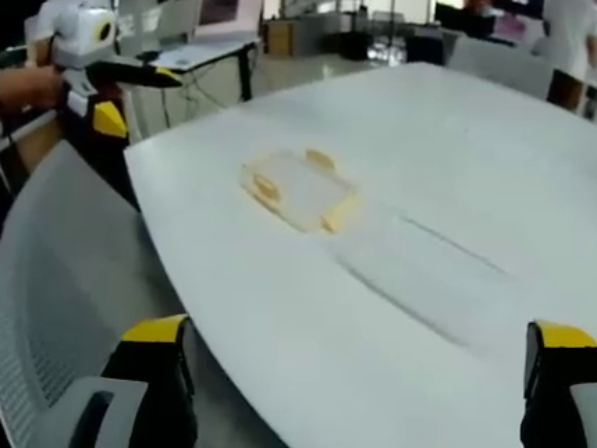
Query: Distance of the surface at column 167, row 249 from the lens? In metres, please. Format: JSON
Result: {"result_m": 0.345}
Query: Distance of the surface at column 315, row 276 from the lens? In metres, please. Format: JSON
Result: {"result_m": 0.298}
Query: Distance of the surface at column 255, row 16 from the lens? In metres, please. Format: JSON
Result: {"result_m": 0.660}
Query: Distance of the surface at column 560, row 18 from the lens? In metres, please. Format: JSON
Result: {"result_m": 1.179}
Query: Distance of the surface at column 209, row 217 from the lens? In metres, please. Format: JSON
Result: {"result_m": 0.383}
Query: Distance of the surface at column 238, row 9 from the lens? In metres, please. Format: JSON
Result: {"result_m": 0.680}
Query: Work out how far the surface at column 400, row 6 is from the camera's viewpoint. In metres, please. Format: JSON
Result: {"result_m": 3.980}
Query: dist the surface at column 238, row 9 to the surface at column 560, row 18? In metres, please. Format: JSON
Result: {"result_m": 2.457}
